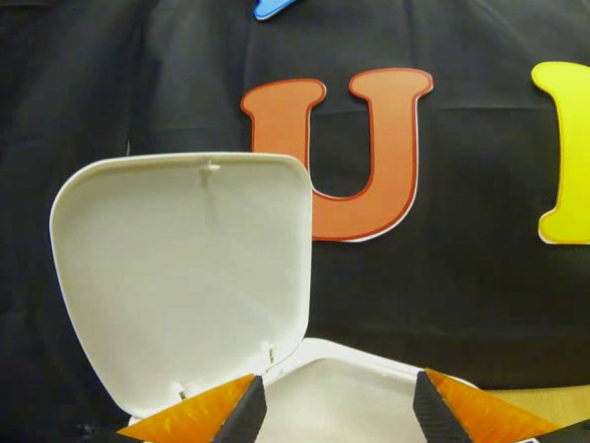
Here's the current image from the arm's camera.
**Question:** Need depth of pixel (515, 417) from the camera.
A) 69 millimetres
B) 41 millimetres
**Answer:** A

**Question:** Need depth of pixel (473, 296) from the camera.
A) 396 millimetres
B) 239 millimetres
**Answer:** A

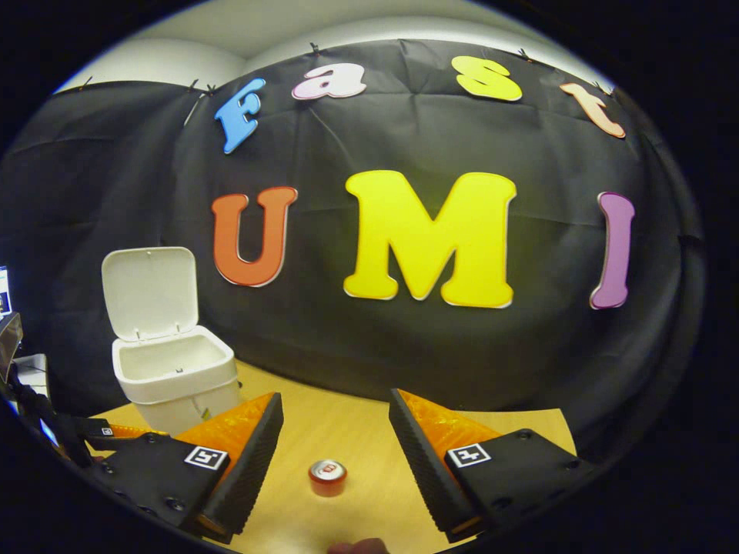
**Question:** Need depth of pixel (412, 412) from the camera.
A) 78 millimetres
B) 113 millimetres
**Answer:** B

**Question:** Need depth of pixel (365, 181) from the camera.
A) 223 millimetres
B) 477 millimetres
**Answer:** B

